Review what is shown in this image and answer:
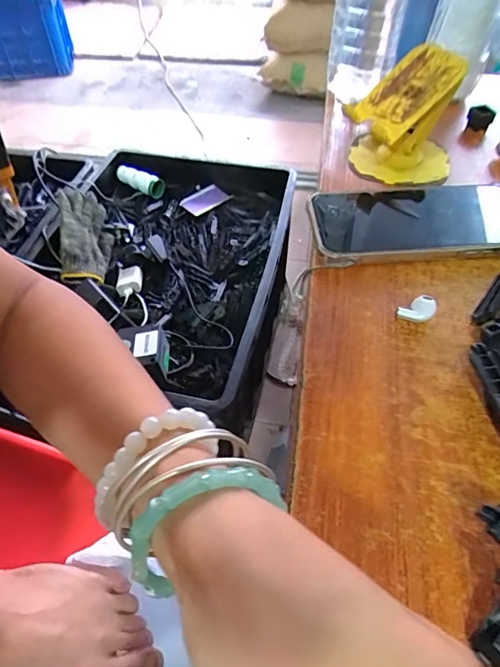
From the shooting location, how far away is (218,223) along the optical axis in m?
0.913

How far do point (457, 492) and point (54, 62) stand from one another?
2.365 metres

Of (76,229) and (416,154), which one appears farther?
(76,229)

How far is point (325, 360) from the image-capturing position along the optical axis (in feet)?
0.937

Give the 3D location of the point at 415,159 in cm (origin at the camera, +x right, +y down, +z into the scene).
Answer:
(15.3, -16.1, 42.4)

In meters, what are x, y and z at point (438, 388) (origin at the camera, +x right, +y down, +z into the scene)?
(0.113, 0.033, 0.274)

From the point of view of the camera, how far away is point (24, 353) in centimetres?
22.5

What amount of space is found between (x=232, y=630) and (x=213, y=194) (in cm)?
94.5

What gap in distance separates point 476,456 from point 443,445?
0.69 inches

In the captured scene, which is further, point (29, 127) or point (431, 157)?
point (29, 127)

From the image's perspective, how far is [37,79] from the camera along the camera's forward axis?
2.004m

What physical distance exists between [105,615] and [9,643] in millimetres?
67

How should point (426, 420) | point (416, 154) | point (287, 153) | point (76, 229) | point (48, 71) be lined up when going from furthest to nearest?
1. point (48, 71)
2. point (287, 153)
3. point (76, 229)
4. point (416, 154)
5. point (426, 420)

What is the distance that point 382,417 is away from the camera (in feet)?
0.852

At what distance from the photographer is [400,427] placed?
0.257 meters

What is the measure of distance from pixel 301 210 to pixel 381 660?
144.0 centimetres

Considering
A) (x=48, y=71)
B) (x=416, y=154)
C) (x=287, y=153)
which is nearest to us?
(x=416, y=154)

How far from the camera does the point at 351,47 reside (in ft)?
1.543

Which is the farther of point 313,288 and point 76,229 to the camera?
point 76,229

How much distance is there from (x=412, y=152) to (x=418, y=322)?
0.668ft

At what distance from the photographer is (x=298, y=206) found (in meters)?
1.468

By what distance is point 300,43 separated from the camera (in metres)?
1.816

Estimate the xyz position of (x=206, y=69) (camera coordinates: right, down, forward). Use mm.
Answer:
(-189, -1156, 2012)
